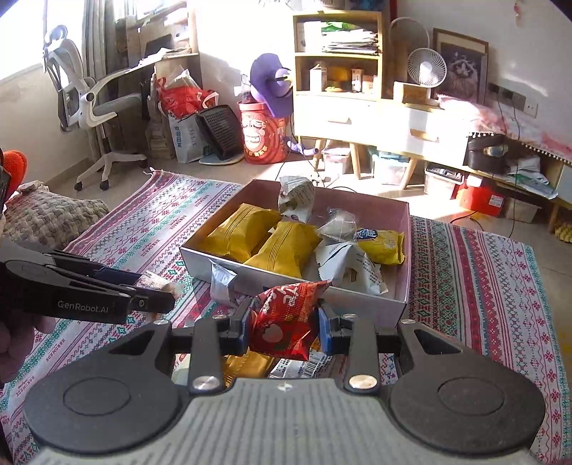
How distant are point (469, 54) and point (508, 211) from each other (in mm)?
764

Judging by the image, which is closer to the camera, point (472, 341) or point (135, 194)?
point (472, 341)

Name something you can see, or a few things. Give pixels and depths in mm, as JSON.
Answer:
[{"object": "red snack packet", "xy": [286, 322], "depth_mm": 120}]

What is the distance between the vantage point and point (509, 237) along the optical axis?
0.83 m

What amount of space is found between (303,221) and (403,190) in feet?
3.19

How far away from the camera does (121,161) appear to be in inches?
59.20

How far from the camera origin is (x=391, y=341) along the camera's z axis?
0.08 meters

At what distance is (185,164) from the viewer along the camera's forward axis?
1.50m

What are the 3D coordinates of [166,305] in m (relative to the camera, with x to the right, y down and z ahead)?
(-0.090, 0.048, 0.187)

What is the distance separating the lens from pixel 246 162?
1.45 m

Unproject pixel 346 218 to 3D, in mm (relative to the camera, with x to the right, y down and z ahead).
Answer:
(78, -32, 329)

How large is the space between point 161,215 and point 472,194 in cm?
118.8

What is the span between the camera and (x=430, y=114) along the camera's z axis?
0.86m

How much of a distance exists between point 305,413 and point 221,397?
19mm

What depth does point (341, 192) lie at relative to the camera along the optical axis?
1.263 feet

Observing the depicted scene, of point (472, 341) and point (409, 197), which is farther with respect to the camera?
point (409, 197)

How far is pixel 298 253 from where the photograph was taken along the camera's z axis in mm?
281

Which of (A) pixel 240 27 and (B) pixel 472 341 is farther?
(A) pixel 240 27
